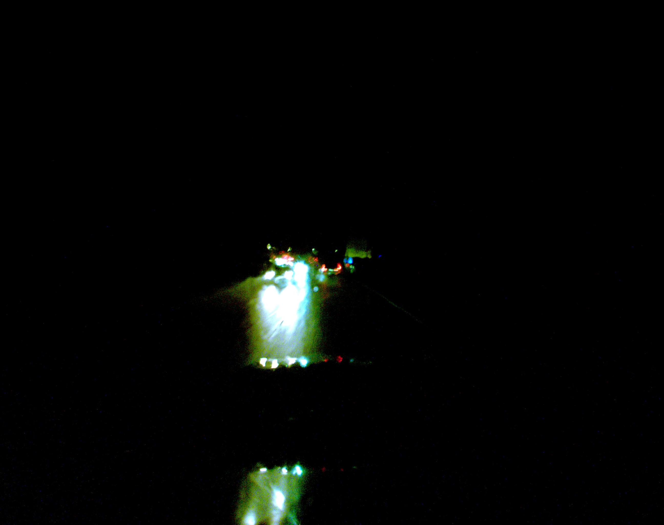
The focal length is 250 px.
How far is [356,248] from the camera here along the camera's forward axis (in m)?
40.9

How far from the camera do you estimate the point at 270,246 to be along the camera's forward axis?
30525mm

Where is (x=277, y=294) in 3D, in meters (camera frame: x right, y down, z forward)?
(-2.83, 1.57, 11.82)

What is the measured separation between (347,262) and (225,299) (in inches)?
1215

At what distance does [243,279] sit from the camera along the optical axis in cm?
2327

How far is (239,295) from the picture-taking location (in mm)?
11721

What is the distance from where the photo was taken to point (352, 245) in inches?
1609

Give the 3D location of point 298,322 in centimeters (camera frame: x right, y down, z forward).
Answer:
(-98, 155, 634)

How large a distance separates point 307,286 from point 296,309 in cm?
712

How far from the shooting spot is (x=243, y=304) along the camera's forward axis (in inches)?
360

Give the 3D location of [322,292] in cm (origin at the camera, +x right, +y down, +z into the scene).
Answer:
(-69, 153, 1228)

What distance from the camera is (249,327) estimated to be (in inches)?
237

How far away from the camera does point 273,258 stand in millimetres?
30370

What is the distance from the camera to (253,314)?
7314 mm
